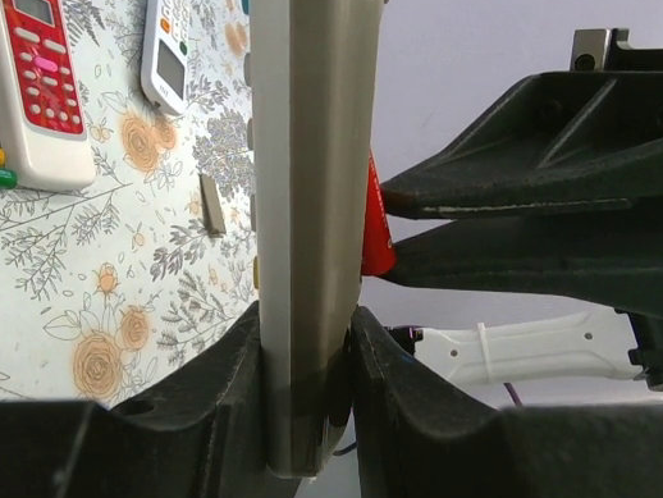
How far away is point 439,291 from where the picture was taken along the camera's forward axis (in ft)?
2.65

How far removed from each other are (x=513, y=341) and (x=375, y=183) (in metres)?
0.41

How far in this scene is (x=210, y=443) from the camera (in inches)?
2.44

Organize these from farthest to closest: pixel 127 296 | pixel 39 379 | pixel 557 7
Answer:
pixel 557 7
pixel 127 296
pixel 39 379

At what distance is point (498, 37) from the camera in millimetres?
688

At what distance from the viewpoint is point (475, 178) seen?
0.361 ft

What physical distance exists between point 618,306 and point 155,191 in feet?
1.11

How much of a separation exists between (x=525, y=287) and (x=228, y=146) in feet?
1.49

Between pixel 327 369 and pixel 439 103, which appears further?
pixel 439 103

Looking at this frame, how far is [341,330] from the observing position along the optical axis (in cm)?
10.7

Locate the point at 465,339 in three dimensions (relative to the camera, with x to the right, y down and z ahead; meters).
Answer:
(0.130, 0.089, 0.493)

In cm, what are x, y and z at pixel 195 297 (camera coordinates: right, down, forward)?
(-11.1, 4.0, 40.7)

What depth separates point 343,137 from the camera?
8.3 cm

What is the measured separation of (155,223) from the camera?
37.4cm

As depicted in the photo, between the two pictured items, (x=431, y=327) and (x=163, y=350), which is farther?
(x=431, y=327)

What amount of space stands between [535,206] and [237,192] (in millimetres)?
444

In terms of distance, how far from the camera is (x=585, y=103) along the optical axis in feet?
0.48

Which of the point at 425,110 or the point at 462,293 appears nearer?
the point at 425,110

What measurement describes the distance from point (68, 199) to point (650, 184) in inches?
11.52

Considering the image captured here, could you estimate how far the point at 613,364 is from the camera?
0.44 meters

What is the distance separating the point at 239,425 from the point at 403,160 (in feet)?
2.30

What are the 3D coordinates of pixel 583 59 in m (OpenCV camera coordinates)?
(0.076, -0.058, 0.154)

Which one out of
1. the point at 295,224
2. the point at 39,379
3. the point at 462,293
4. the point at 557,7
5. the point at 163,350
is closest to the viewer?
the point at 295,224
